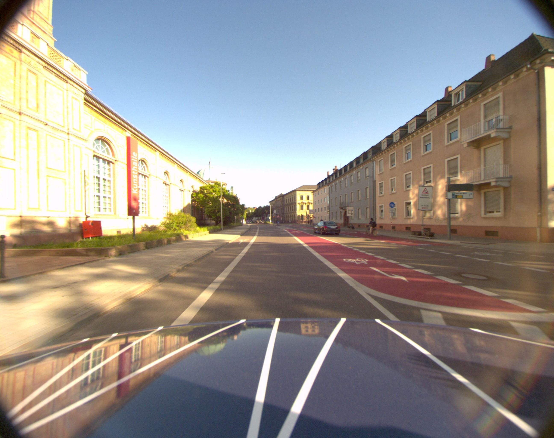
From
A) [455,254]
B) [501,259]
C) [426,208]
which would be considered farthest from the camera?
[426,208]

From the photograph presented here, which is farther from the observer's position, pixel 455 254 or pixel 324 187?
pixel 324 187

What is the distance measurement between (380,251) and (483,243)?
883cm

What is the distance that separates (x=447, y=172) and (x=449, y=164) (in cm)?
69

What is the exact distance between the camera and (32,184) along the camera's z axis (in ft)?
30.6

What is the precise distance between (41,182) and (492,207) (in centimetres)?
2840

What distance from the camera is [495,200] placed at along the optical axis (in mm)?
14497

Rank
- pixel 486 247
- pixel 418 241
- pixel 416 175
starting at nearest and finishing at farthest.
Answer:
1. pixel 486 247
2. pixel 418 241
3. pixel 416 175

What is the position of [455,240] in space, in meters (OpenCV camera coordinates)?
(13.46, 1.45, 14.77)

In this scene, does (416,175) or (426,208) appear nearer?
(426,208)

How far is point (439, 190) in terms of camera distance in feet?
62.6

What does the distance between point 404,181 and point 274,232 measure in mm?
17289

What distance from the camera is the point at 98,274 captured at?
6043 millimetres

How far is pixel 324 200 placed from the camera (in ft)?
187

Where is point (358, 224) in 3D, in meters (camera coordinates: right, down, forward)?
(14.93, 0.63, 36.20)

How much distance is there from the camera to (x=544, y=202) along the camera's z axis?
11.9m

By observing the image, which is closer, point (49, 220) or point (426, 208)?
point (49, 220)

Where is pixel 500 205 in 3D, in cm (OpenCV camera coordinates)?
(1610, -114, 1407)

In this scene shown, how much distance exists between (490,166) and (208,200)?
3289cm

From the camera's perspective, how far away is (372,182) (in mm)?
31290

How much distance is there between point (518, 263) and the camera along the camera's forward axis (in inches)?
274

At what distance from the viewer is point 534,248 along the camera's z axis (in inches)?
420

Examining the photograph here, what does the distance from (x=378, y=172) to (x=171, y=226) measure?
94.9 feet
